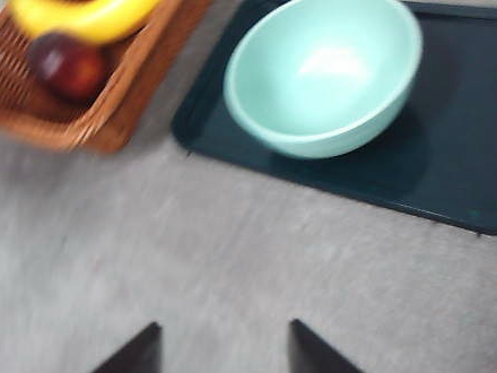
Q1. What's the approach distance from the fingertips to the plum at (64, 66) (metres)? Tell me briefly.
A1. Close to 0.334 metres.

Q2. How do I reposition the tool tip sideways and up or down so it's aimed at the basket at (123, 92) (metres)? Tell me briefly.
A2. Approximately 0.075 metres left and 0.020 metres up.

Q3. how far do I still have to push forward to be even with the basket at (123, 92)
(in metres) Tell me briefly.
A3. Around 0.287 metres to go.

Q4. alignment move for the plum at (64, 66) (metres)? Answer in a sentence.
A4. Move 0.130 metres left and 0.035 metres up to align with the plum at (64, 66).

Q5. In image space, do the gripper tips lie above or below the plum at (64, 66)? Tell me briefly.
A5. The gripper tips appear below the plum at (64, 66) in the photo.

